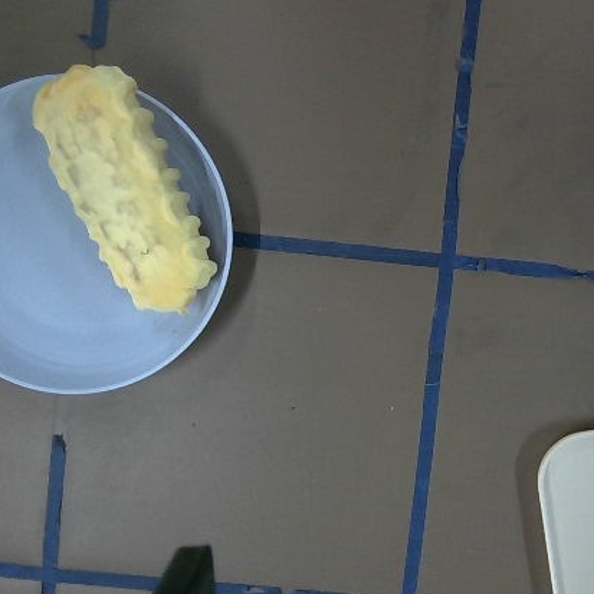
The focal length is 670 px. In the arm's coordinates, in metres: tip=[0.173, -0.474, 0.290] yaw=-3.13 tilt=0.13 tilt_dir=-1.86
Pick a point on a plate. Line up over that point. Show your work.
Plate: pixel (17, 286)
Where the gripper would land: (367, 407)
Gap right in the image ≈ -0.227 m
Gap up in the image ≈ 0.086 m
Image right, in the arm's axes = (cos(yaw), sin(yaw)) = (cos(-3.13), sin(-3.13)) = (-1.000, -0.012)
Image up, in the arm's axes = (-sin(yaw), cos(yaw)) = (0.012, -1.000)
Move = gap right × image right + gap up × image up = -0.227 × (-1.000, -0.012) + 0.086 × (0.012, -1.000) = (0.228, -0.083) m
Target = tip + move = (0.173, -0.474) + (0.228, -0.083) = (0.401, -0.557) m
Distance to move = √(0.228² + (-0.083)²) = 0.243 m
Lined up to begin with (within 0.02 m)? 0.243 ≥ 0.02, so no
